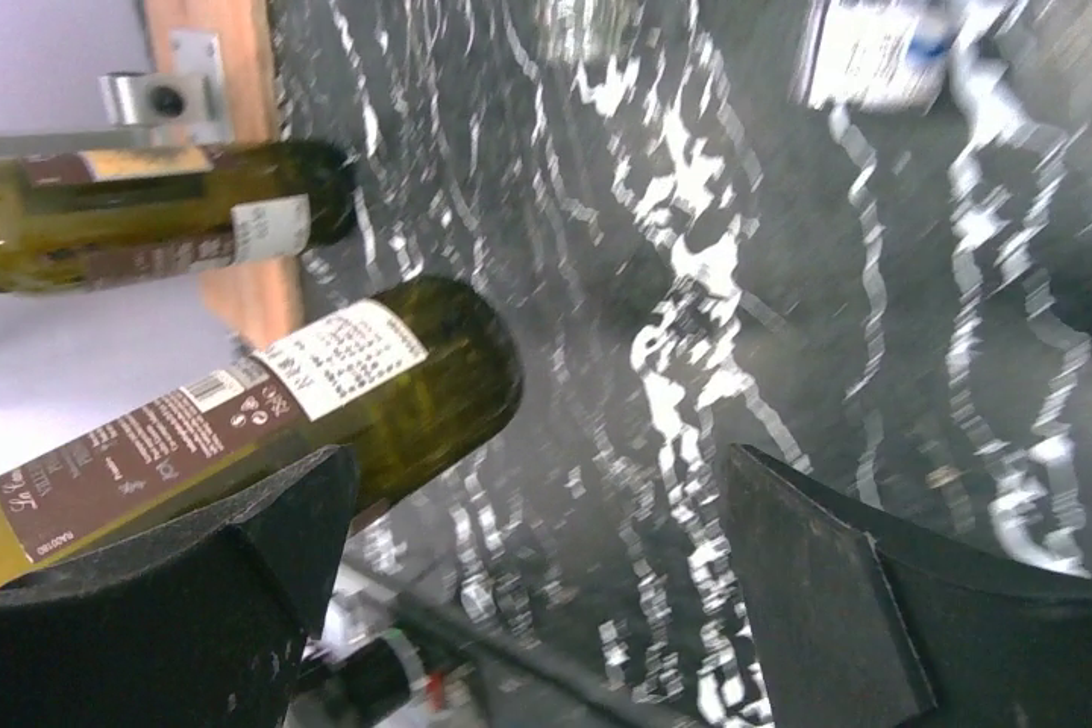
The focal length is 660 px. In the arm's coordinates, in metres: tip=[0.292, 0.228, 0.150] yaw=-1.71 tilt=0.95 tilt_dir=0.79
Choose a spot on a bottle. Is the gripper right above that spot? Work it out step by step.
Bottle: pixel (82, 220)
Where the gripper would land: (816, 332)
Offset right in the image ≈ -0.307 m
Offset up in the image ≈ 0.024 m
Image right, in the arm's axes = (cos(yaw), sin(yaw)) = (cos(-1.71), sin(-1.71)) = (-0.139, -0.990)
Image up, in the arm's axes = (-sin(yaw), cos(yaw)) = (0.990, -0.139)
Move = offset right × image right + offset up × image up = -0.307 × (-0.139, -0.990) + 0.024 × (0.990, -0.139) = (0.066, 0.301) m
Target = tip + move = (0.292, 0.228) + (0.066, 0.301) = (0.358, 0.529) m
Length of the move = √(0.066² + 0.301²) = 0.308 m
Lined up (within 0.02 m)? 0.308 ≥ 0.02, so no
